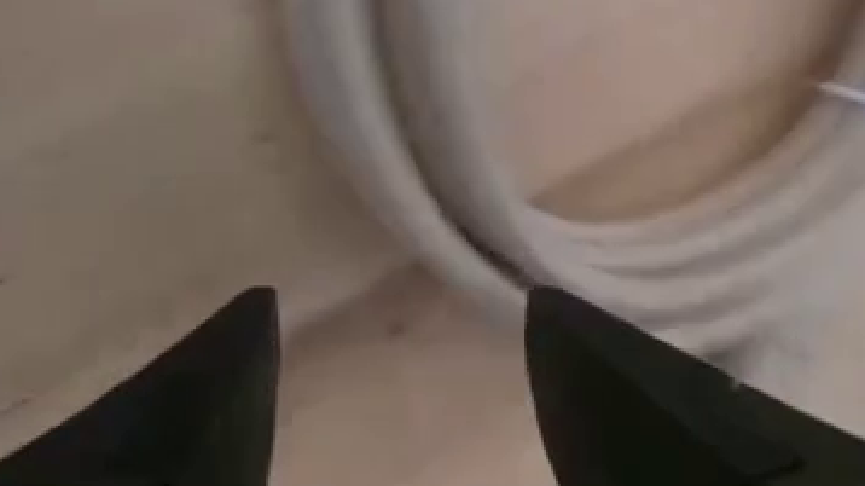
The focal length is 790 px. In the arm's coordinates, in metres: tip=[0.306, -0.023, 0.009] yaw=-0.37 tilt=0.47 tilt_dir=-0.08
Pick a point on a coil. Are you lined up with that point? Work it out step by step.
Coil: at (619, 233)
Where the gripper would land: (343, 282)
Error right in the picture ≈ 0.050 m
Error up in the picture ≈ 0.004 m
Picture right, in the arm's axes = (cos(yaw), sin(yaw)) = (cos(-0.37), sin(-0.37)) = (0.932, -0.362)
Picture up, in the arm's axes = (-sin(yaw), cos(yaw)) = (0.362, 0.932)
Move = error right · picture right + error up · picture up = 0.050 · (0.932, -0.362) + 0.004 · (0.362, 0.932) = (0.048, -0.014) m
New position = tip + move = (0.306, -0.023) + (0.048, -0.014) = (0.354, -0.037) m
Distance to move = √(0.048² + (-0.014)²) = 0.050 m
Lined up (within 0.02 m)? 0.050 ≥ 0.02, so no
